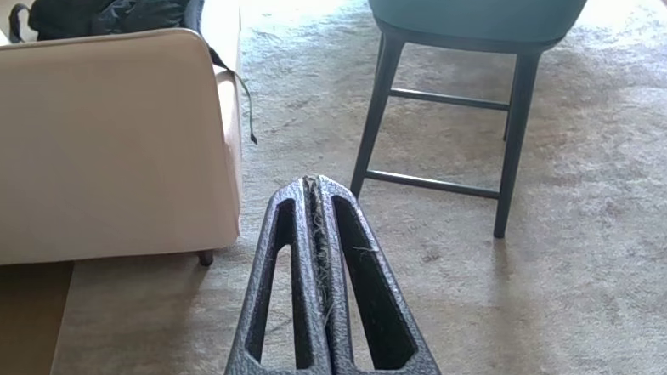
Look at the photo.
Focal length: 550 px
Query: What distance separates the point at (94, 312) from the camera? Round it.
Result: It's roughly 1.21 m from the lens.
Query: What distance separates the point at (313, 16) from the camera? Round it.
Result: It's roughly 2.08 m from the lens.
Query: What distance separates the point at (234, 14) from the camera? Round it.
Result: It's roughly 1.33 m from the lens.
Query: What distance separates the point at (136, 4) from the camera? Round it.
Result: It's roughly 1.18 m from the lens.
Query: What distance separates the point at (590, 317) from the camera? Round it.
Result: It's roughly 1.26 m from the lens.
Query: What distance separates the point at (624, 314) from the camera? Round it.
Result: It's roughly 1.27 m from the lens.
